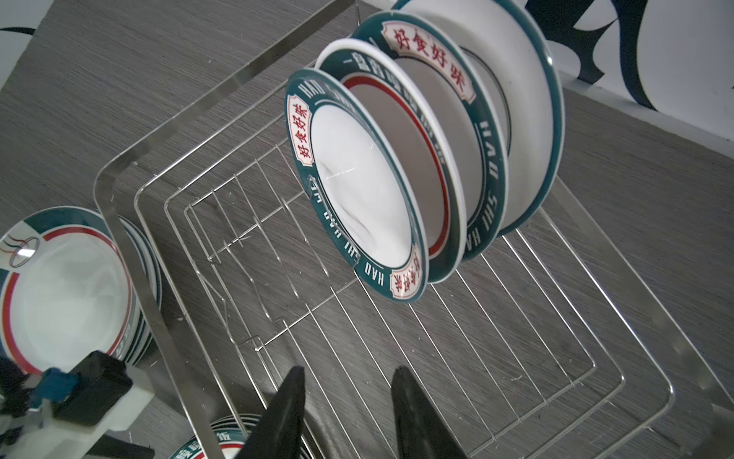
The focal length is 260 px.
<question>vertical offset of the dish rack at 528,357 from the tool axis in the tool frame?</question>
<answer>14.9 cm down</answer>
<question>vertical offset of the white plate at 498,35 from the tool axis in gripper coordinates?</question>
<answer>11.4 cm up</answer>
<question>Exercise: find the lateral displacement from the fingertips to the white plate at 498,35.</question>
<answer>8.1 cm right</answer>
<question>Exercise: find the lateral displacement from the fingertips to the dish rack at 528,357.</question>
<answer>19.3 cm right</answer>
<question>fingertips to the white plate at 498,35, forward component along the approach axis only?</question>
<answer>10.5 cm</answer>
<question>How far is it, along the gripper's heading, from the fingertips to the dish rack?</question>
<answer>12.5 cm</answer>
